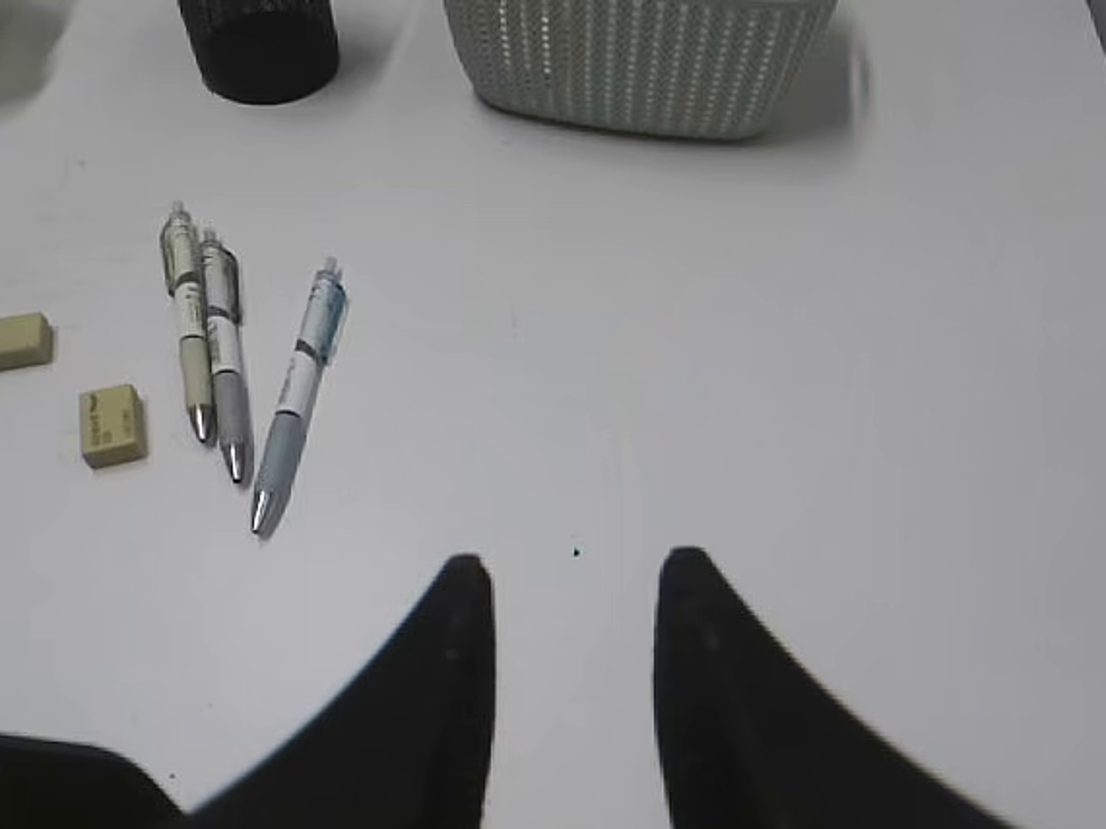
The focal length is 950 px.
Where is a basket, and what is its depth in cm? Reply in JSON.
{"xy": [635, 59], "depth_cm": 45.7}
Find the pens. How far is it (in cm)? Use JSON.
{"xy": [297, 389], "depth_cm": 39.1}
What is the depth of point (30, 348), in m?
0.394
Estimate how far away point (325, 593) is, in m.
0.347
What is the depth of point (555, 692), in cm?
32.9
